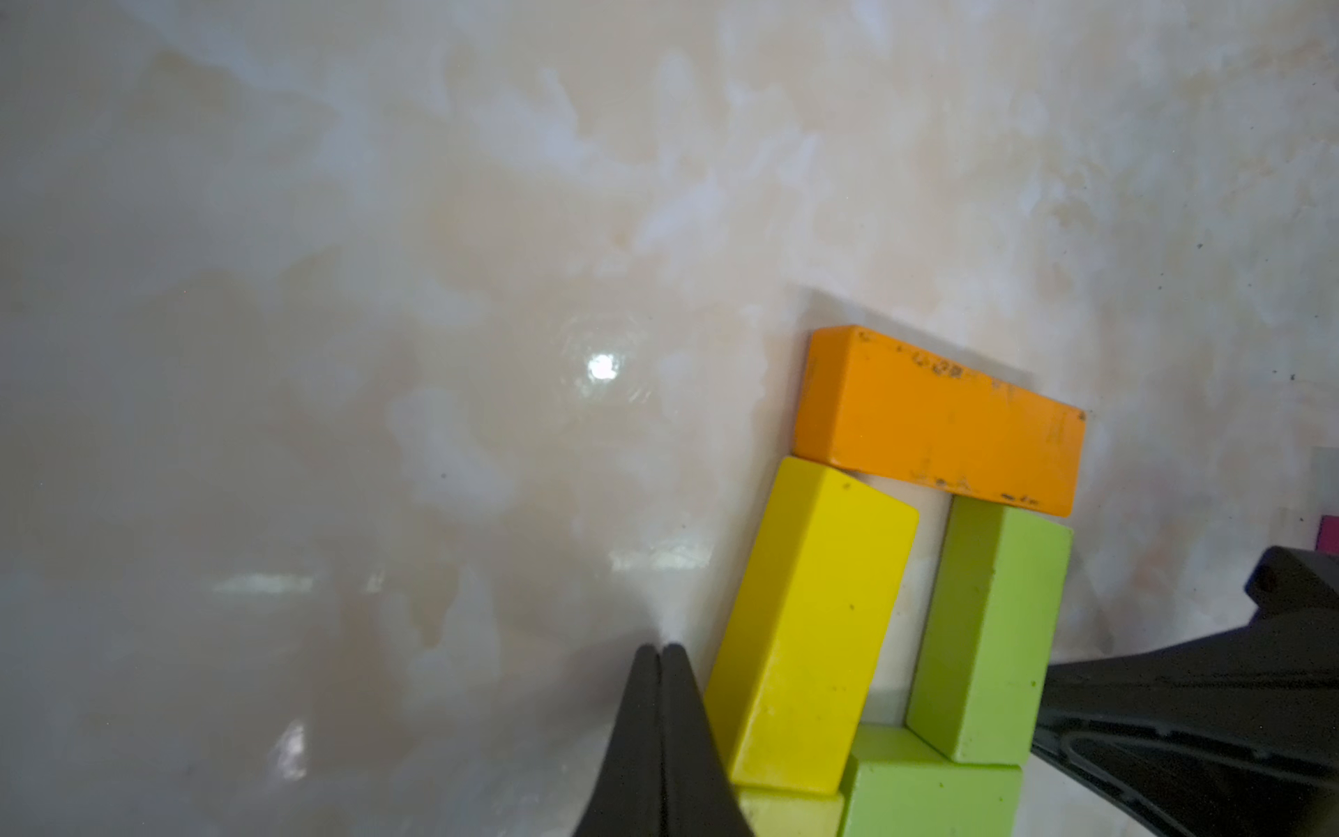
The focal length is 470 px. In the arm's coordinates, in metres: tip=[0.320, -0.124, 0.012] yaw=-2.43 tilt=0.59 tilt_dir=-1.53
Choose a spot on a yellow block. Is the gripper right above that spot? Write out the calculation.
Yellow block: pixel (792, 672)
Spot straight below the gripper: (658, 665)
Error right in the image: about 0.023 m
Error up in the image: about 0.002 m
Image right, in the arm's axes = (cos(yaw), sin(yaw)) = (cos(-2.43), sin(-2.43)) = (-0.757, -0.653)
Image up, in the arm's axes = (-sin(yaw), cos(yaw)) = (0.653, -0.757)
Move = error right * image right + error up * image up = 0.023 * (-0.757, -0.653) + 0.002 * (0.653, -0.757) = (-0.016, -0.017) m
Target = tip + move = (0.320, -0.124) + (-0.016, -0.017) = (0.304, -0.141) m
Length of the move = sqrt((-0.016)^2 + (-0.017)^2) = 0.023 m
Lined up (within 0.02 m)? 0.023 >= 0.02, so no
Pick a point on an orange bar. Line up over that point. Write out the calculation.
Orange bar: pixel (909, 416)
Spot straight below the gripper: (658, 665)
Error right in the image: about 0.054 m
Error up in the image: about 0.049 m
Image right, in the arm's axes = (cos(yaw), sin(yaw)) = (cos(-2.43), sin(-2.43)) = (-0.757, -0.653)
Image up, in the arm's axes = (-sin(yaw), cos(yaw)) = (0.653, -0.757)
Move = error right * image right + error up * image up = 0.054 * (-0.757, -0.653) + 0.049 * (0.653, -0.757) = (-0.009, -0.072) m
Target = tip + move = (0.320, -0.124) + (-0.009, -0.072) = (0.311, -0.196) m
Length of the move = sqrt((-0.009)^2 + (-0.072)^2) = 0.073 m
Lined up before the move (within 0.02 m)? 0.073 >= 0.02, so no
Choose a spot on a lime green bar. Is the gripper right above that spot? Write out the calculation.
Lime green bar: pixel (978, 681)
Spot straight below the gripper: (658, 665)
Error right in the image: about 0.079 m
Error up in the image: about -0.014 m
Image right, in the arm's axes = (cos(yaw), sin(yaw)) = (cos(-2.43), sin(-2.43)) = (-0.757, -0.653)
Image up, in the arm's axes = (-sin(yaw), cos(yaw)) = (0.653, -0.757)
Move = error right * image right + error up * image up = 0.079 * (-0.757, -0.653) + (-0.014) * (0.653, -0.757) = (-0.069, -0.041) m
Target = tip + move = (0.320, -0.124) + (-0.069, -0.041) = (0.251, -0.165) m
Length of the move = sqrt((-0.069)^2 + (-0.041)^2) = 0.080 m
Lined up (within 0.02 m)? 0.080 >= 0.02, so no
